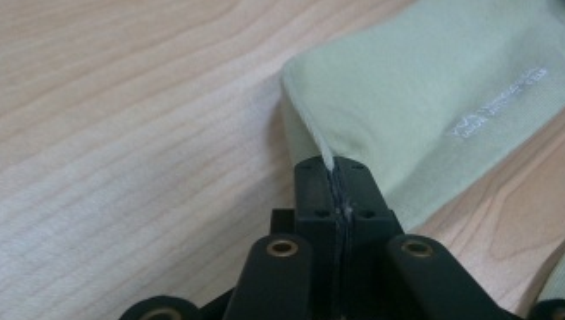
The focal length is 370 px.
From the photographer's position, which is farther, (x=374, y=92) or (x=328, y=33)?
(x=328, y=33)

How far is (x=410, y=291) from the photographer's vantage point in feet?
0.20

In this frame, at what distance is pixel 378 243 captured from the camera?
0.08 meters

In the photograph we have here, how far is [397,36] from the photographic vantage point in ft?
0.47

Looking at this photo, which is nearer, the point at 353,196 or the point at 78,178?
the point at 353,196

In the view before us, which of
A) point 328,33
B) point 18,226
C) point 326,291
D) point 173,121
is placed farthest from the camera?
point 328,33

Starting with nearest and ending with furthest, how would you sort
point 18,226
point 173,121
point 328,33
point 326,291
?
point 326,291, point 18,226, point 173,121, point 328,33

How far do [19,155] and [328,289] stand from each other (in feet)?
0.31

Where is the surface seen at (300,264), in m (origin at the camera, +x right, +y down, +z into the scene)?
(0.003, 0.019, 0.066)

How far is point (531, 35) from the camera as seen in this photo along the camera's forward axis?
156mm

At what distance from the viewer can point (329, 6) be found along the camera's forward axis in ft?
0.51

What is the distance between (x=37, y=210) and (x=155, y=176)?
0.03 meters

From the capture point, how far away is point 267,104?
12.9cm

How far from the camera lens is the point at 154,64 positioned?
129 mm

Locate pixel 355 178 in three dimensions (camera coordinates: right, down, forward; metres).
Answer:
(0.018, 0.004, 0.090)

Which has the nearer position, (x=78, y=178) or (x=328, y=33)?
(x=78, y=178)

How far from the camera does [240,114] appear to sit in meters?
0.13

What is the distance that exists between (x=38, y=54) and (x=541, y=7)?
7.88 inches

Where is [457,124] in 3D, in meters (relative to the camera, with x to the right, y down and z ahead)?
(0.059, -0.012, 0.125)

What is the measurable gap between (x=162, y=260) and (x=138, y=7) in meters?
0.09

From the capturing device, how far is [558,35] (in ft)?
0.52

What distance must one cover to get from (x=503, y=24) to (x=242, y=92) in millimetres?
114

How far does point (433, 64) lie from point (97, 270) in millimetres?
128
